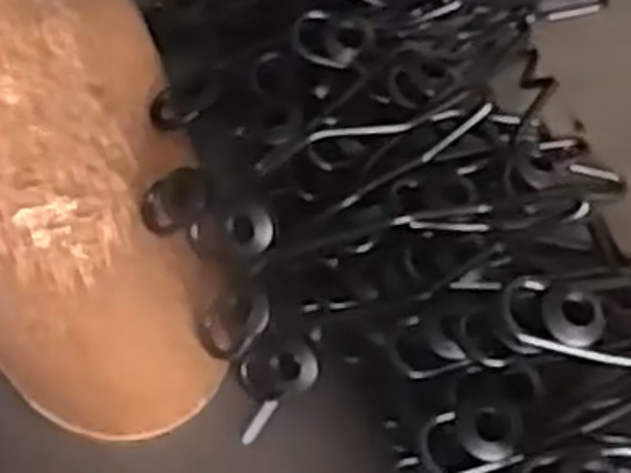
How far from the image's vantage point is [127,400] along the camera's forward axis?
0.58 m

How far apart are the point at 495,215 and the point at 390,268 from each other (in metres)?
0.06

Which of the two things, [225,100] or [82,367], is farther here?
[225,100]

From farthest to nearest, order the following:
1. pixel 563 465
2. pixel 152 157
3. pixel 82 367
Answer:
pixel 152 157 → pixel 82 367 → pixel 563 465

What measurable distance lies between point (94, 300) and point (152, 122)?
0.13 metres

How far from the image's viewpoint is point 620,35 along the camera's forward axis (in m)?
0.81

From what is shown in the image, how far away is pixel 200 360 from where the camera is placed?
60.2cm

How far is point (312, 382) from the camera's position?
24.00 inches

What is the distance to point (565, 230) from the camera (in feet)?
2.13

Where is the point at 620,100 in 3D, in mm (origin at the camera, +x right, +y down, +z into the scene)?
(206, -93, 789)

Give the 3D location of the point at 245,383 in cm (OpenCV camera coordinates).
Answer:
(-4.2, 8.5, 60.9)

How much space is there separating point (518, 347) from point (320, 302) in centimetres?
13.9

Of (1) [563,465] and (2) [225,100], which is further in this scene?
(2) [225,100]

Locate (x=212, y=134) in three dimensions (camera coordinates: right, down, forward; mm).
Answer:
(-66, -64, 661)

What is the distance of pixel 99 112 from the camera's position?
2.212ft

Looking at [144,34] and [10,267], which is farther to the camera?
[144,34]

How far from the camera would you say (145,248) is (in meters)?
0.64

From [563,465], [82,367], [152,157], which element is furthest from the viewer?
[152,157]

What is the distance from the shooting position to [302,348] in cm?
60.6

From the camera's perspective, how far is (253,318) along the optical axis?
59.5cm

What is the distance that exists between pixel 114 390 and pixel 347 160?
186 millimetres

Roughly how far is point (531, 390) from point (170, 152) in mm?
262

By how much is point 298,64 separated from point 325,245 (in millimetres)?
143
